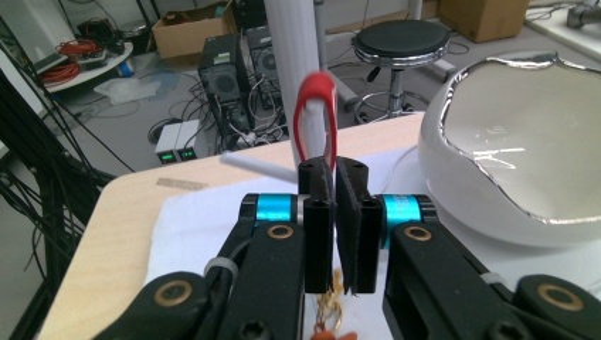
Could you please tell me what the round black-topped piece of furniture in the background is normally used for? Sitting on
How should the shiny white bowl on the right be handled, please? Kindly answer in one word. Carefully
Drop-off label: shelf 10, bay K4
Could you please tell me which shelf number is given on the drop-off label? The label gives shelf 10.
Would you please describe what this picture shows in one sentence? A black gripper with blue metallic parts is over a light wooden table near a red loop and a large white bowl with a silvery rim, with a stool, cardboard boxes and cables in the background.
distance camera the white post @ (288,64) 13.9 centimetres.
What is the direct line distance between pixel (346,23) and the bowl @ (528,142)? 170.1 centimetres.
